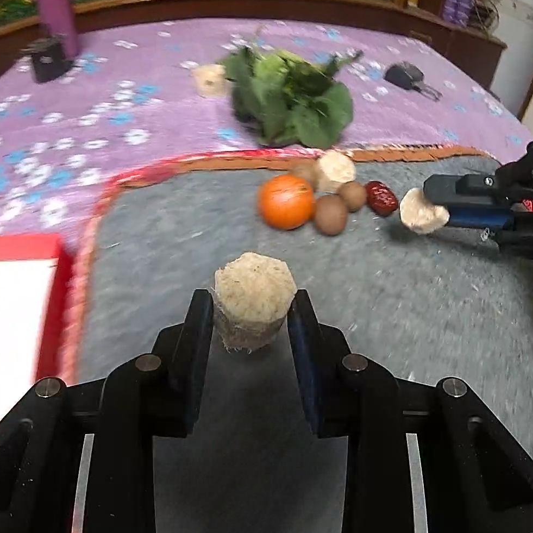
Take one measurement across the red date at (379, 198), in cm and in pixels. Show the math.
Real size ≈ 2.9 cm
Opposite edges: (366, 183), (393, 213)
Size in the image = √((393 − 366)² + (213 − 183)²) = 40 px
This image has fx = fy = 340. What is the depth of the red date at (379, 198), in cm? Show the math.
Depth = focal length × real size ÷ size in the image = 340 × 2.9 ÷ 40 = 24.6 cm
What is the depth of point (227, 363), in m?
0.16
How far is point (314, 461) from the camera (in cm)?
12.3
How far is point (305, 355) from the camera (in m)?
0.08
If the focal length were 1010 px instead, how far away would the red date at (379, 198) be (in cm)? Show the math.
Depth = focal length × real size ÷ size in the image = 1010 × 2.9 ÷ 40 = 73.2 cm
